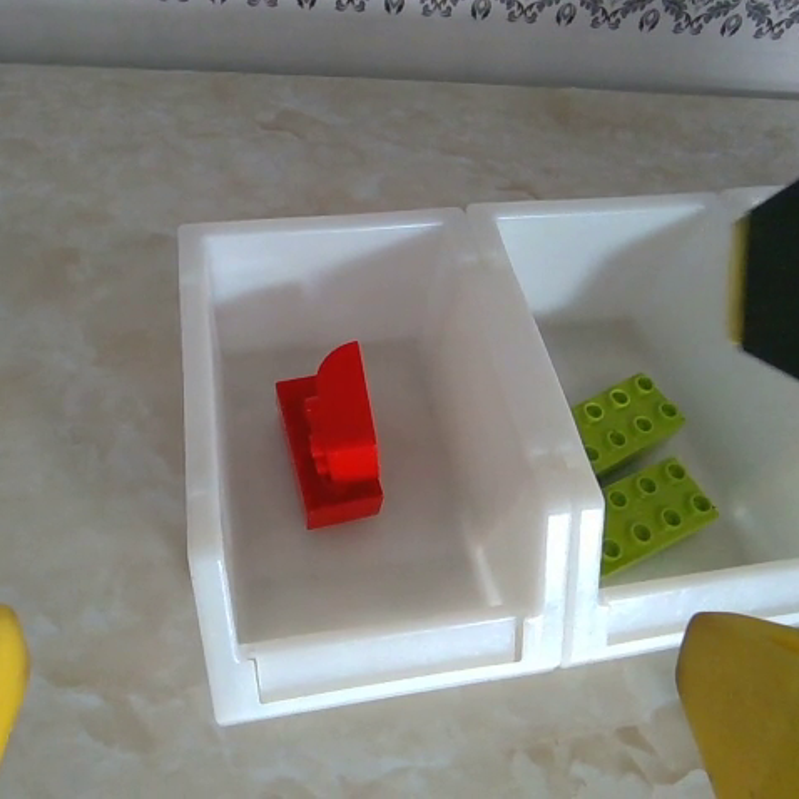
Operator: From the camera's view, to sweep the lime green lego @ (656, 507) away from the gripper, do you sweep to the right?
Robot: Yes
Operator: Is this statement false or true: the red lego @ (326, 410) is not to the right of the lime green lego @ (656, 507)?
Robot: True
